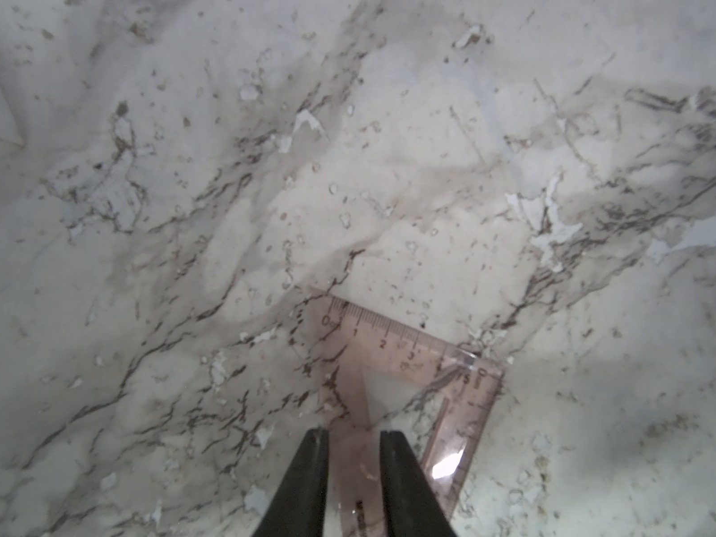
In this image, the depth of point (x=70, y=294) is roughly 9 centimetres.
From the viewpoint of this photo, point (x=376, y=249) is 10 centimetres away.
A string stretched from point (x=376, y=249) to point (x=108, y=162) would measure 8 centimetres.
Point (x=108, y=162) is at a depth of 9 centimetres.
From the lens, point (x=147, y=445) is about 9 centimetres away.
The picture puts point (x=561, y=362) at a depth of 10 centimetres.
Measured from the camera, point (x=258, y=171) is 9 centimetres away.
